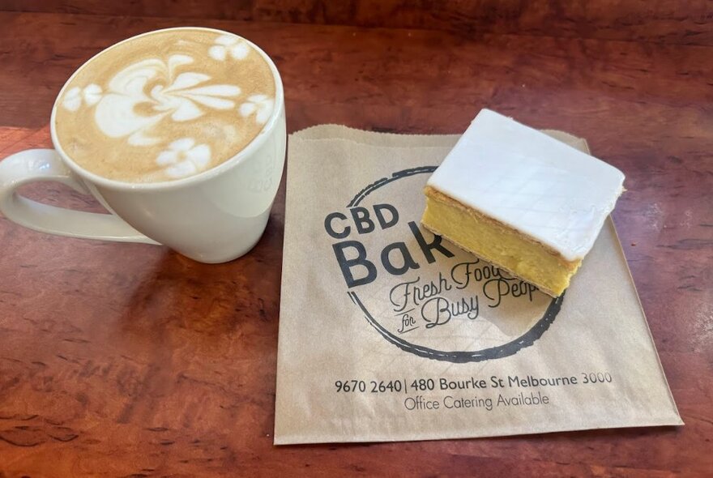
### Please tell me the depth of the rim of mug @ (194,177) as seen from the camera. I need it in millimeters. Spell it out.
two hundred seventy-seven millimetres

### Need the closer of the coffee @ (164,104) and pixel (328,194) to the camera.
the coffee @ (164,104)

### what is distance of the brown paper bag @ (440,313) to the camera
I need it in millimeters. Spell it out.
three hundred twenty-eight millimetres

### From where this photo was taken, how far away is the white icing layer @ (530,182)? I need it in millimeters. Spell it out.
three hundred thirty-four millimetres

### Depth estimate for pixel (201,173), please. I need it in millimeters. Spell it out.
two hundred seventy-nine millimetres

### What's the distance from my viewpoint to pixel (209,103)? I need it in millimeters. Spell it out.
three hundred two millimetres

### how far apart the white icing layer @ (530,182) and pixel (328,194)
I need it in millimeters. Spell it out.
ninety-seven millimetres

